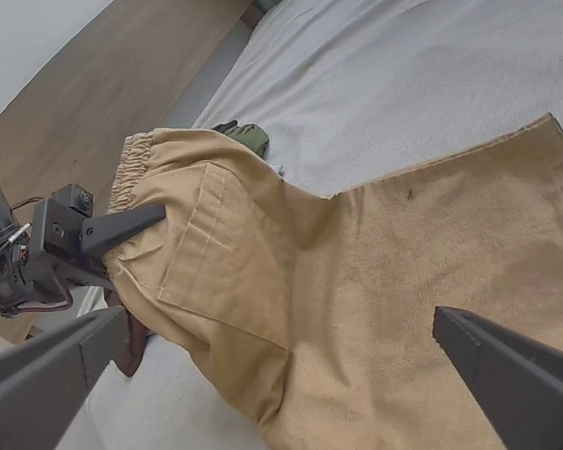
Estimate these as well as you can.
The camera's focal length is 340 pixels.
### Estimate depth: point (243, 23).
The distance between the camera and point (243, 23) comes out to 123.0 cm.

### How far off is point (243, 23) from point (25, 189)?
The distance separating point (25, 189) and point (243, 23) is roughly 103.8 cm.

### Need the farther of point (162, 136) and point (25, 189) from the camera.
Comparing how far point (162, 136) and point (25, 189) are from the camera, the farther is point (25, 189).

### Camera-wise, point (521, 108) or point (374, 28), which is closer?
Between point (521, 108) and point (374, 28), the lens is nearest to point (521, 108).

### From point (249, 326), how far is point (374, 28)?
The real-world distance between point (249, 326) and point (374, 28) is approximately 49.8 cm.

